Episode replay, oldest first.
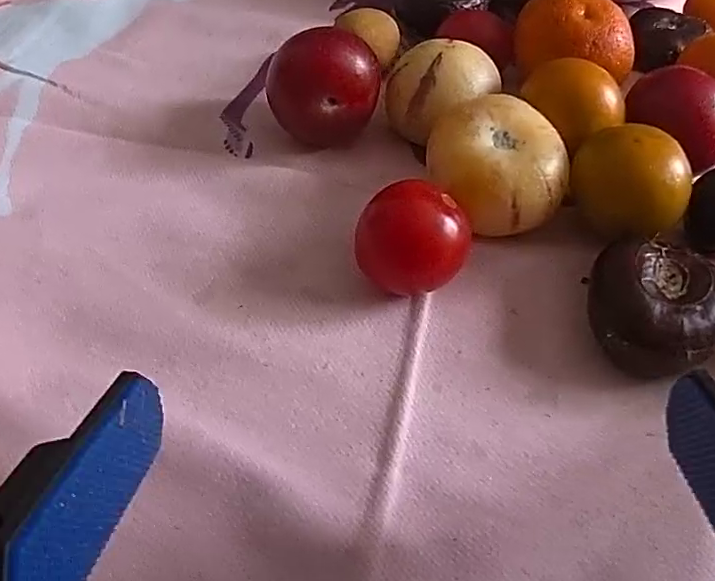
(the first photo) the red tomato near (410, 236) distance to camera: 15.3 centimeters
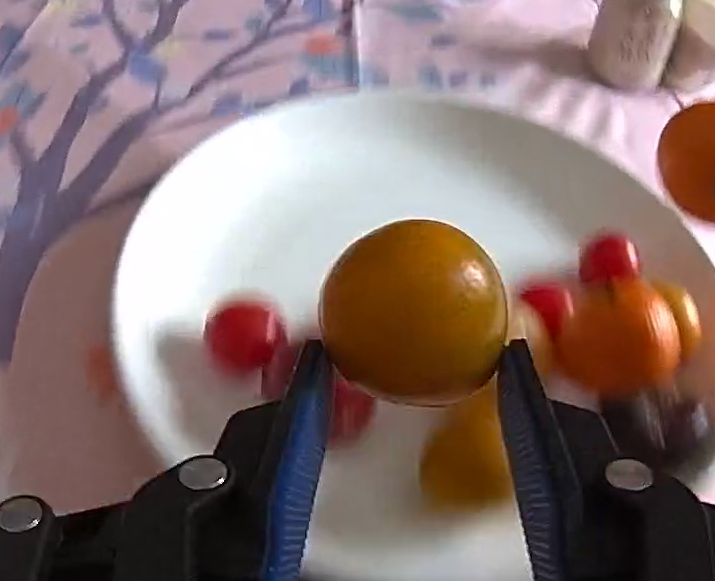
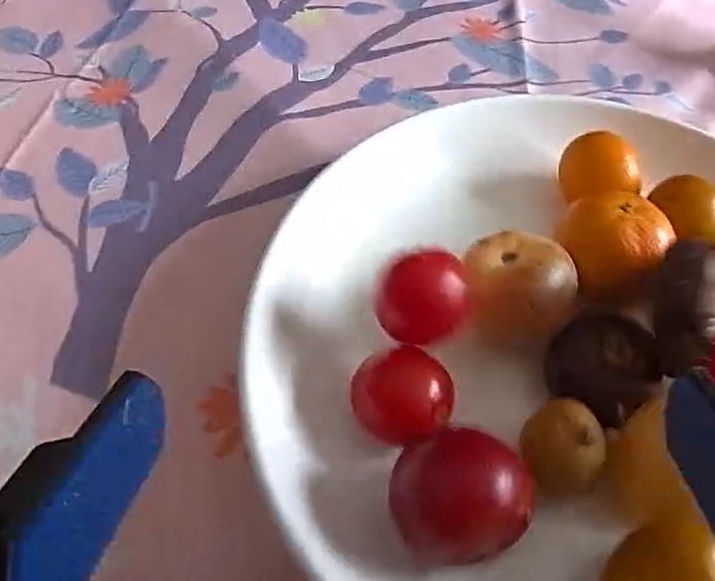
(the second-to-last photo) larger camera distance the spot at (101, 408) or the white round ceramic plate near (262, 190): The white round ceramic plate near (262, 190)
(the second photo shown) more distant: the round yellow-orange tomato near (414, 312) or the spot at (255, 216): The spot at (255, 216)
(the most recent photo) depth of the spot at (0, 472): 17.7 centimeters
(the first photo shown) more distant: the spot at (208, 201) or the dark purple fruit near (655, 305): The spot at (208, 201)
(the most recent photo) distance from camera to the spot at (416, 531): 14.7 centimeters
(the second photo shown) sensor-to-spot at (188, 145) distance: 32.6 centimeters
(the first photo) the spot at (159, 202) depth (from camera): 18.9 centimeters
